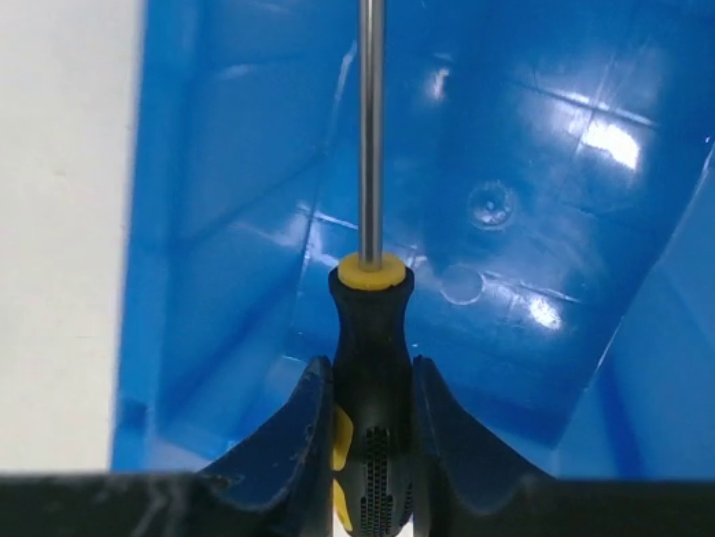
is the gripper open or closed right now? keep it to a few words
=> closed around a handle
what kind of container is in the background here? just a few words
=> a shiny blue plastic bin
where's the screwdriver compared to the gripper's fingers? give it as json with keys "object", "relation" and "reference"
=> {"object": "screwdriver", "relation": "between", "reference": "gripper fingers"}
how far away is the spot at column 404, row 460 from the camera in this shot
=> 13.4 cm
